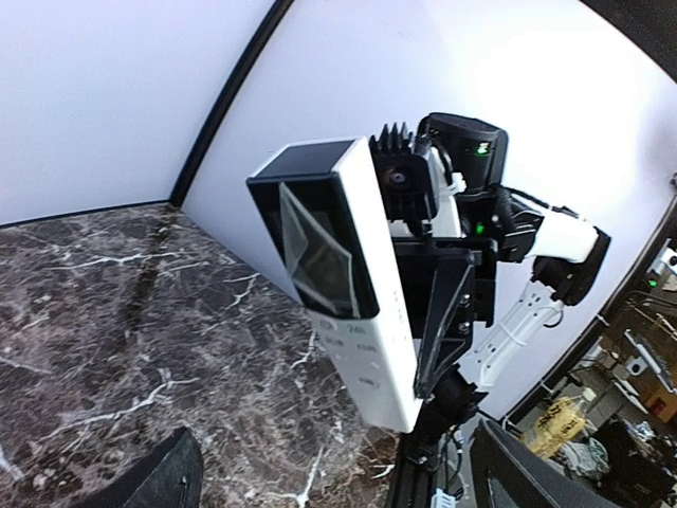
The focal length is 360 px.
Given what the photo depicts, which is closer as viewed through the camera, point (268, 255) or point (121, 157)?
point (121, 157)

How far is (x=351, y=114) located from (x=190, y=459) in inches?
30.15

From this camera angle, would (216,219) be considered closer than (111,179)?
No

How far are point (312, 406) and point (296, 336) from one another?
0.559 feet

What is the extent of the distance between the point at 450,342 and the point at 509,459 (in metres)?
0.146

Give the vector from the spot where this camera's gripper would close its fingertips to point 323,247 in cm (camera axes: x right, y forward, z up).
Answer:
(-0.4, 2.1, 5.7)

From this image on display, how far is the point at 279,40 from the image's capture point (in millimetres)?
768

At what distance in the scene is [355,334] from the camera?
138 millimetres

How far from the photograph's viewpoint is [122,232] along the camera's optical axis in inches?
24.32

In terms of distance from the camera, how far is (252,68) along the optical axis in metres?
0.801

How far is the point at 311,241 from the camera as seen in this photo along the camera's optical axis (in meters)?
0.114

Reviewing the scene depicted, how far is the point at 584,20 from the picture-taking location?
21.60 inches

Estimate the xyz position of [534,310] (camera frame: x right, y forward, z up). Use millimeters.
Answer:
(310, 485, -83)

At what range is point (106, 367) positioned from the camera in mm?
369

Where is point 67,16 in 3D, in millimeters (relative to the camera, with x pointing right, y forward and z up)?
(-375, 344, 342)

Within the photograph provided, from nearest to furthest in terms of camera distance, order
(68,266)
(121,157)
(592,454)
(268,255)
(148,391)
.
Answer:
(148,391) < (68,266) < (121,157) < (268,255) < (592,454)

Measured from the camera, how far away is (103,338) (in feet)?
1.317

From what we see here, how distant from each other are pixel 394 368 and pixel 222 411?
14.05 inches

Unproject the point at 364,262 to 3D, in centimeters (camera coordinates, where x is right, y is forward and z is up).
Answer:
(1.1, 11.3, -0.2)

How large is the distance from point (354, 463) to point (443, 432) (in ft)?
0.653

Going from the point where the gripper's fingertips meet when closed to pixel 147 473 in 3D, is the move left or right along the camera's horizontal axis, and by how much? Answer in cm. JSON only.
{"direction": "left", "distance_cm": 4.3}

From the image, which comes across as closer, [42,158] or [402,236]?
[402,236]

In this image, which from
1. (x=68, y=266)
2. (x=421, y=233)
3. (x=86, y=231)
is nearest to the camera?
(x=421, y=233)

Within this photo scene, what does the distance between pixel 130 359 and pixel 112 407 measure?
0.084 m

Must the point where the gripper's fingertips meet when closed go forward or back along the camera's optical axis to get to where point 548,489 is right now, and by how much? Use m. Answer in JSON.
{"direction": "back", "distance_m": 0.038}

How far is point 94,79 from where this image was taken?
1.533ft

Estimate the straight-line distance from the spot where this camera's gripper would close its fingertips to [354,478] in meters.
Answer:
0.428
